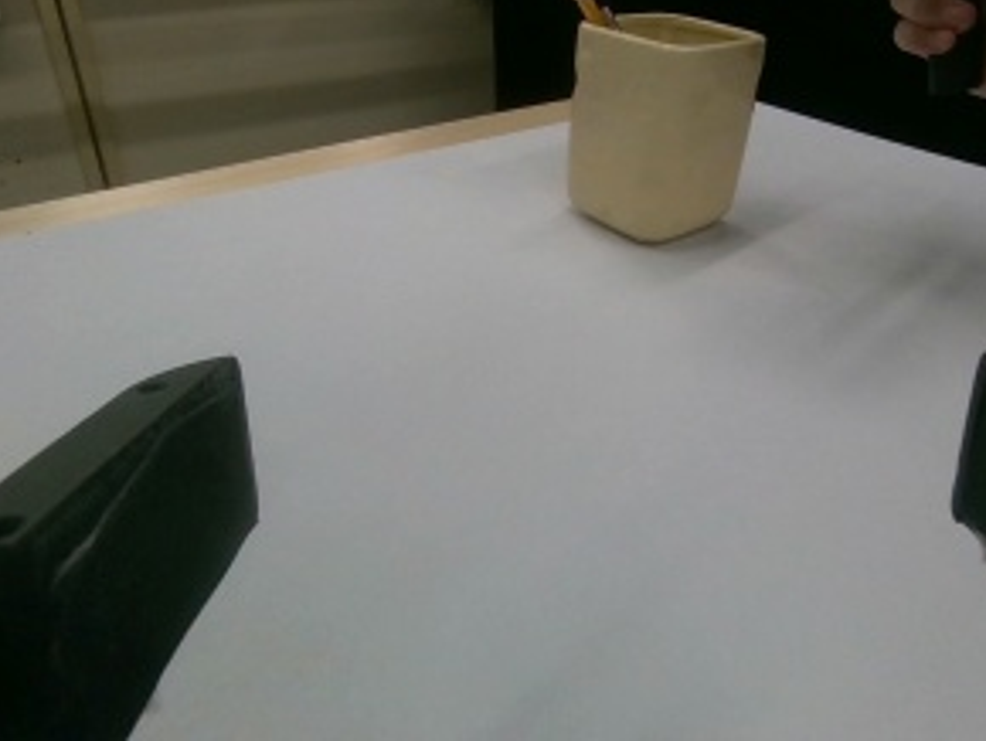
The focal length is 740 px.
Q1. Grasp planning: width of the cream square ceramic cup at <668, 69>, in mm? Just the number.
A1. 99

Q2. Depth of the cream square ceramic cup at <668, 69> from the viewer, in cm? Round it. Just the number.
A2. 36

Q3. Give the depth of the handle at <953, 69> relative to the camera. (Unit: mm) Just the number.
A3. 374

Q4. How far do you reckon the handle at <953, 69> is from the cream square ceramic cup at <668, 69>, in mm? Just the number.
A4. 149

